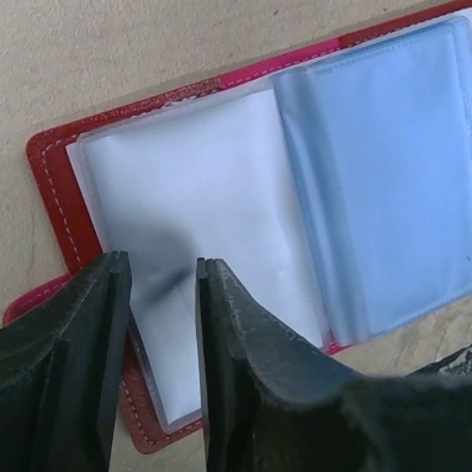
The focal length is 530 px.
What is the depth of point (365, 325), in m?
0.177
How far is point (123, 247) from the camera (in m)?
0.152
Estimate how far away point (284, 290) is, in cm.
16.9
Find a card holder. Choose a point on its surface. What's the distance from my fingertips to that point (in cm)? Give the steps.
Where the fingertips would meet: pixel (160, 268), depth: about 14.8 cm
Card holder: pixel (252, 96), depth: about 15.5 cm
Forward = object depth - fingertip depth = 15.5 - 14.8 = 0.7 cm
Right of the fingertips: about 2.6 cm
Down from the fingertips: about -4.9 cm
Total distance = sqrt(forward^2 + right^2 + down^2) = sqrt(0.7^2 + 2.6^2 + (-4.9)^2) = 5.6 cm
